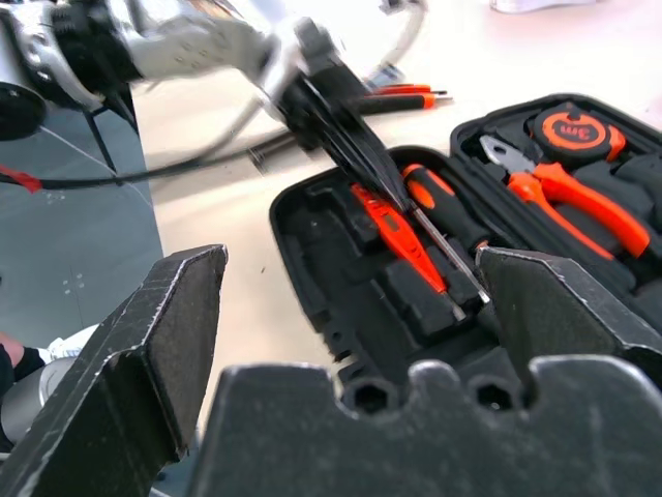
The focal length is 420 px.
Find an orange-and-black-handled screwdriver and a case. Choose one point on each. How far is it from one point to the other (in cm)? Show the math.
Orange-and-black-handled screwdriver: at (432, 194), depth ~ 28.6 cm
Case: at (383, 321), depth ~ 24.5 cm
Difference across the image ~ 9.0 cm
Depth difference = 28.6 - 24.5 = 4.1 cm
Distance = sqrt(difference across the image**2 + depth difference**2) = sqrt(9.0**2 + 4.1**2) = 9.9 cm
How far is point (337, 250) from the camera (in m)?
0.283
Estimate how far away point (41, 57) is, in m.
0.254
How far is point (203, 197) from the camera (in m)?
0.341
